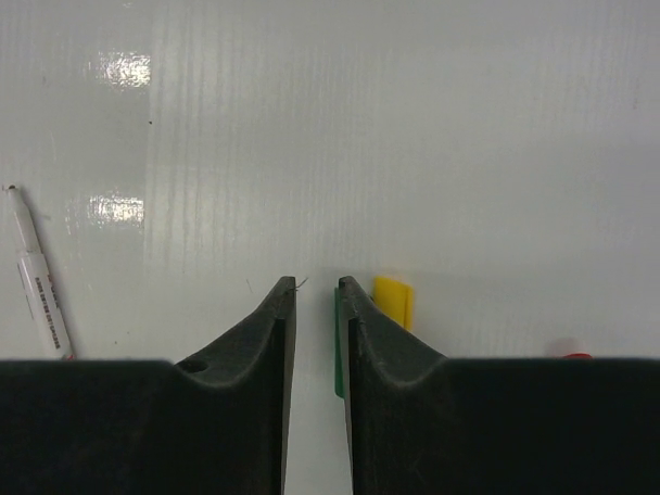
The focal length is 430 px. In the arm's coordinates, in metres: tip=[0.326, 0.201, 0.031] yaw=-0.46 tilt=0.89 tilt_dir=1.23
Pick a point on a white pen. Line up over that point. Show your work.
White pen: pixel (34, 269)
Going straight down, the gripper lands at: (323, 280)
Offset right in the image ≈ -0.119 m
Offset up in the image ≈ 0.004 m
Image right, in the arm's axes = (cos(yaw), sin(yaw)) = (cos(-0.46), sin(-0.46)) = (0.896, -0.444)
Image up, in the arm's axes = (-sin(yaw), cos(yaw)) = (0.444, 0.896)
Move = offset right × image right + offset up × image up = -0.119 × (0.896, -0.444) + 0.004 × (0.444, 0.896) = (-0.105, 0.056) m
New position = tip + move = (0.326, 0.201) + (-0.105, 0.056) = (0.221, 0.257) m
Length of the move = √((-0.105)² + 0.056²) = 0.119 m
Lined up to begin with (within 0.02 m)? 0.119 ≥ 0.02, so no
